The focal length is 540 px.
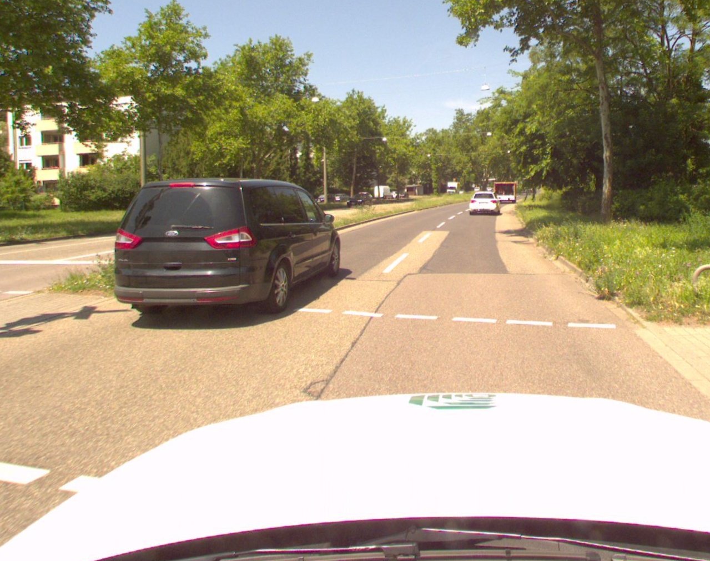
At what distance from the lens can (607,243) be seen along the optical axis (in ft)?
31.5

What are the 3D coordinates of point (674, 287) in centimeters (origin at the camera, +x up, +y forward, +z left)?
(-12, 579, -369)

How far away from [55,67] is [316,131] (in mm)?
23129

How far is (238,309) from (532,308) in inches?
132

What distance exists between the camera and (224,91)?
32.6 meters

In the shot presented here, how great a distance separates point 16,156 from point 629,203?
68855 millimetres

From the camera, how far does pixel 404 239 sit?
52.0 feet

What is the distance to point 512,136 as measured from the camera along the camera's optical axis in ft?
92.7

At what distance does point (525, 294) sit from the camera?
24.0ft

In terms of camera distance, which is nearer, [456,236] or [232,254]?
[232,254]

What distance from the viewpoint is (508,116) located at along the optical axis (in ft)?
93.1

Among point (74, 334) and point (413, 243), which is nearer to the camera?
point (74, 334)

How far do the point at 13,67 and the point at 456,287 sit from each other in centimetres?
2516

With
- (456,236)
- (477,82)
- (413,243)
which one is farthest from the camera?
(477,82)

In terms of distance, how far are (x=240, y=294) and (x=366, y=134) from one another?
205ft

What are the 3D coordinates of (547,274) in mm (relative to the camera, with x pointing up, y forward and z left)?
(65, 8927, -3320)

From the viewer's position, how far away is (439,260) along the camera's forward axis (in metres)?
11.1

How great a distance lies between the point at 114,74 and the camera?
98.2 ft

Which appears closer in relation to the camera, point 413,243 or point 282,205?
point 282,205

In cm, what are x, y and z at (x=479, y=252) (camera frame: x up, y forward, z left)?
(63, 1237, -297)

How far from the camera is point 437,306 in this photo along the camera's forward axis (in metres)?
6.83

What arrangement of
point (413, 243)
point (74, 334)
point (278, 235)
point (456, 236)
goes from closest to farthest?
point (74, 334) → point (278, 235) → point (413, 243) → point (456, 236)

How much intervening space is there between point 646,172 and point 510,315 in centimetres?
1801
